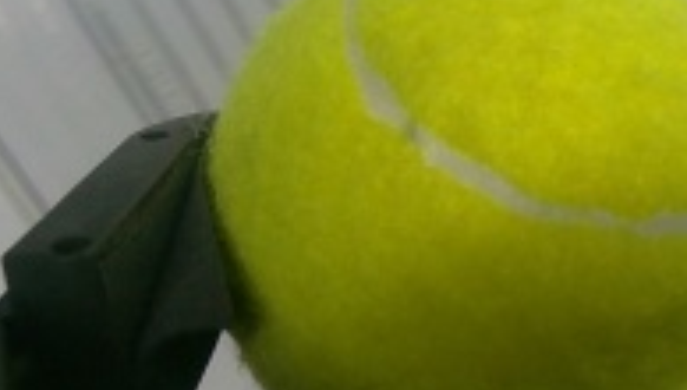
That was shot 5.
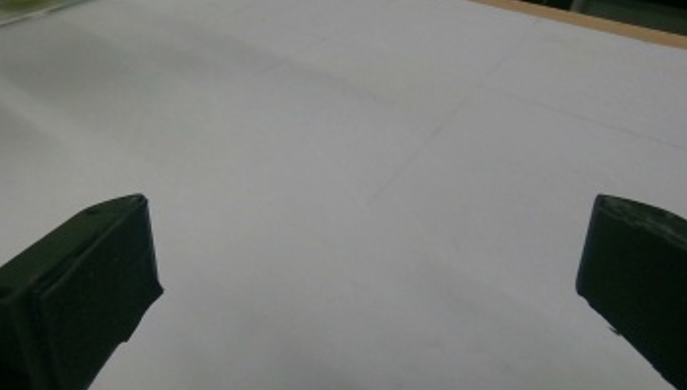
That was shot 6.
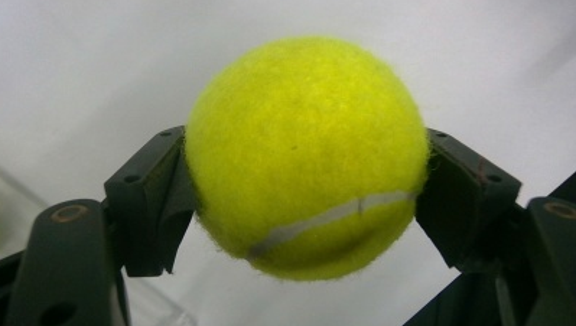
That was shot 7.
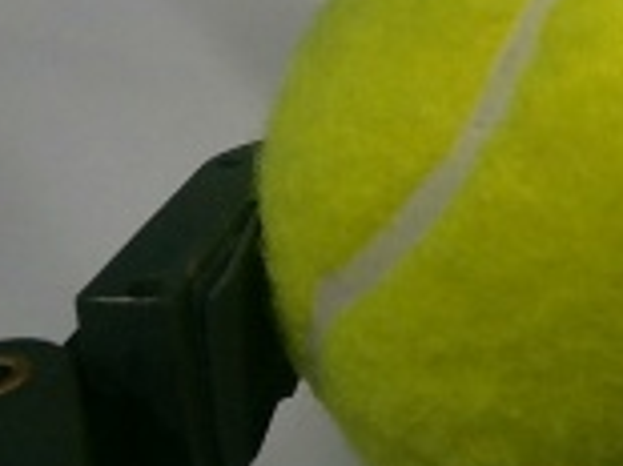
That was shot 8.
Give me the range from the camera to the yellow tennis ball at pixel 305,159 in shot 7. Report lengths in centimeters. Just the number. 6.2
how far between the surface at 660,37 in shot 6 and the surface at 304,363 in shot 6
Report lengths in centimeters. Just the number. 40.9
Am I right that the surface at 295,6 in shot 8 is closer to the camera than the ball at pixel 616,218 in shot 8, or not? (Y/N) N.
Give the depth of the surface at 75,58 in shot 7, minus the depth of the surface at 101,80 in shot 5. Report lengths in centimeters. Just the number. -4.2
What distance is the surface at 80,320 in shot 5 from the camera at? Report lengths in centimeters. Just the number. 7.7
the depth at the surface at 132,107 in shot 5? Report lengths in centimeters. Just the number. 21.5
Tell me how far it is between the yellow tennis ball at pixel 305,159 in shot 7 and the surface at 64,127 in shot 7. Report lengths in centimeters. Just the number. 17.6
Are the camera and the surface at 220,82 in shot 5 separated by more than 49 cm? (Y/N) N.
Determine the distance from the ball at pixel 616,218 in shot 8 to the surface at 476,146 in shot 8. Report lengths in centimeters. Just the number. 0.9
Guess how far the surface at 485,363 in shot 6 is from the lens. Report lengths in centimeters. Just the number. 13.8
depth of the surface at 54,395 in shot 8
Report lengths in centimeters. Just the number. 6.6
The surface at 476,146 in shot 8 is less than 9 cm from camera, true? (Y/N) Y.
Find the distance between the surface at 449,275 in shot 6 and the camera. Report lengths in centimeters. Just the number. 16.3
